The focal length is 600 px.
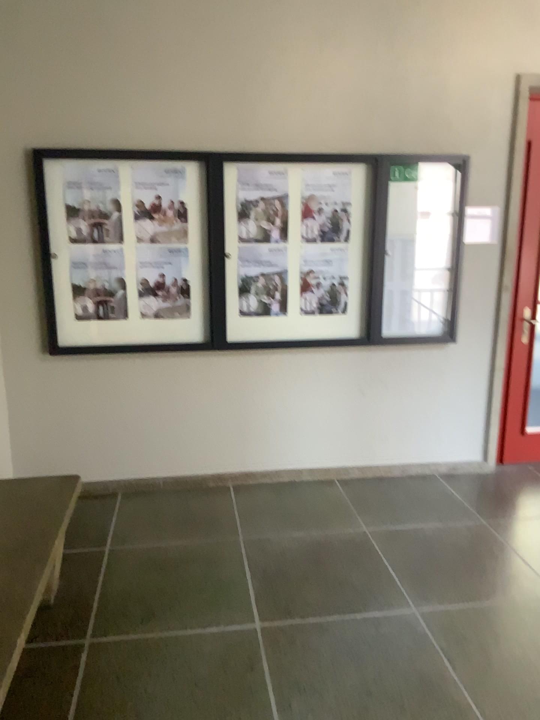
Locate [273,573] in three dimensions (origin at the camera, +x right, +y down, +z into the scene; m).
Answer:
(0.02, 1.04, 2.80)

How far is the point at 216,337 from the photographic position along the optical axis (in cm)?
357

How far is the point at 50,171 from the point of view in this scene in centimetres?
323

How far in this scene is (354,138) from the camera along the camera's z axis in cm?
345

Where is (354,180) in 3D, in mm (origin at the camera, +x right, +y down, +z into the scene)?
(499, -1004, 3482)

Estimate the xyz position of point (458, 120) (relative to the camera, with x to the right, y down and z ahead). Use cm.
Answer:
(112, -136, 351)

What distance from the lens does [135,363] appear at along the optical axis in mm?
3533

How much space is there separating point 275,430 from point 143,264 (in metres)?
1.30

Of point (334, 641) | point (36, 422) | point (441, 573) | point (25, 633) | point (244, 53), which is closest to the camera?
point (25, 633)

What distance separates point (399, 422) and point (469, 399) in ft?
1.61

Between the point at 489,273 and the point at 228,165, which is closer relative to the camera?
the point at 228,165

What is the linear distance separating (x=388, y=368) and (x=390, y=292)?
1.58 ft

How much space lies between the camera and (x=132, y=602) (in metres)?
2.57

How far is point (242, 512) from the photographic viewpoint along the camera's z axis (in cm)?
338

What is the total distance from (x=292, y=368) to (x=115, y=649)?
1.90 m

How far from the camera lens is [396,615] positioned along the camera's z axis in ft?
8.16

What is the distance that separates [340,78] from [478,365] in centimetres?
195

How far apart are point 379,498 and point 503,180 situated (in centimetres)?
206

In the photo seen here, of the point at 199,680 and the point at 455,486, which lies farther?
the point at 455,486

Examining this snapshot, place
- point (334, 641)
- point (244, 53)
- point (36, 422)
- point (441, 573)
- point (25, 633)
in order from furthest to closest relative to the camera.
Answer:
point (36, 422)
point (244, 53)
point (441, 573)
point (334, 641)
point (25, 633)

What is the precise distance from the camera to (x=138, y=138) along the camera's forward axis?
10.8 feet

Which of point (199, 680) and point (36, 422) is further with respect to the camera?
point (36, 422)

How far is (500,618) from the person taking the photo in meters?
2.47
